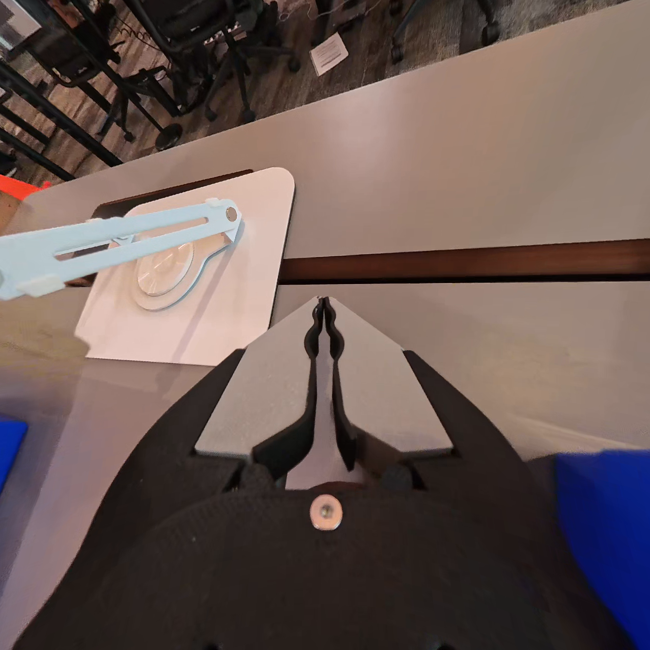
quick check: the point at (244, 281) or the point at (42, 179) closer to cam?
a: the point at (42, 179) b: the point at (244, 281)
b
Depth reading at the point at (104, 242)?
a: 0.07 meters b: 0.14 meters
b
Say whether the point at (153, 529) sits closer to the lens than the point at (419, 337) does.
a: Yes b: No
a
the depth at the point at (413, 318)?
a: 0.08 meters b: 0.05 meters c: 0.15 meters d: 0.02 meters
c
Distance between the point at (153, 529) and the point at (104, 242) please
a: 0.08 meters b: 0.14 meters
b
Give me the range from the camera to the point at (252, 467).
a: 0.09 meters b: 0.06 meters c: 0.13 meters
b
